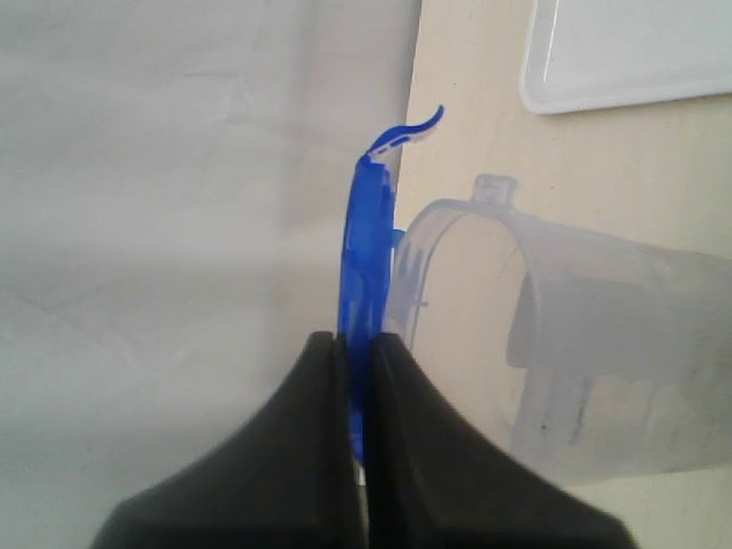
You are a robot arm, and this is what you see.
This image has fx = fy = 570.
distance camera point (307,198)
[mm] No need to be exact. Reply in plain English.
Measured from the camera, point (307,198) is 563 mm away.

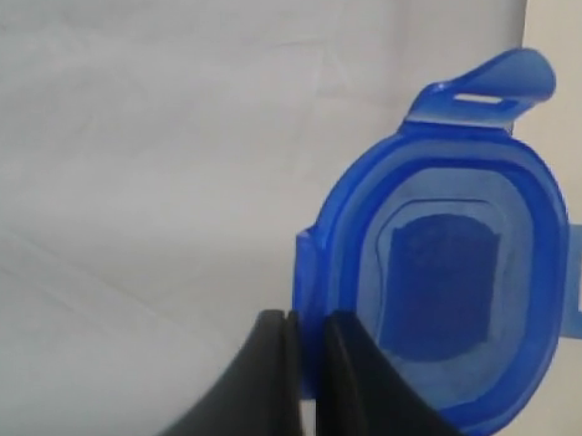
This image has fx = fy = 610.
distance camera point (9,31)
[mm] No need to be exact. Reply in plain English.
Measured from the camera, point (9,31) is 502 mm away.

